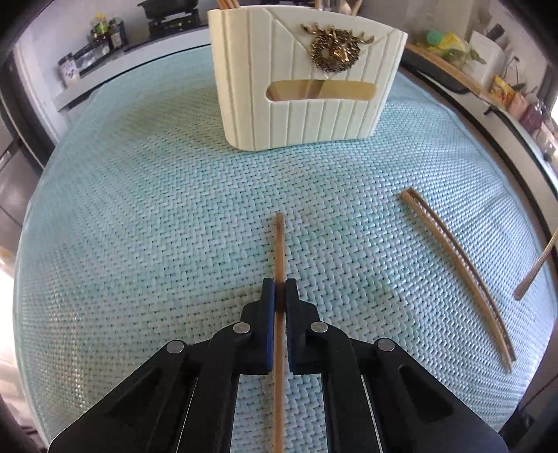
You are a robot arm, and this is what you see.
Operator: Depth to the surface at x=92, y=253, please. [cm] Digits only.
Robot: 13.1
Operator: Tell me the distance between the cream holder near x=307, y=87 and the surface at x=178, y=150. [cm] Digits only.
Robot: 13.2
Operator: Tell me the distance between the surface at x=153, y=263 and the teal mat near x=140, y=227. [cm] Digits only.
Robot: 3.5
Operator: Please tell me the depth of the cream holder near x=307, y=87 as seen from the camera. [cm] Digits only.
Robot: 13.4
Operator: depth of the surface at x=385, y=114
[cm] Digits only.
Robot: 23.3
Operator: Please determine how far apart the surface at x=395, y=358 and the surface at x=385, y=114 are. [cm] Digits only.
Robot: 28.7
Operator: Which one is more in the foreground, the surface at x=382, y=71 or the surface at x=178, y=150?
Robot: surface at x=382, y=71
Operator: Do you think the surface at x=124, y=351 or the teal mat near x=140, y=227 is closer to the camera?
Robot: surface at x=124, y=351
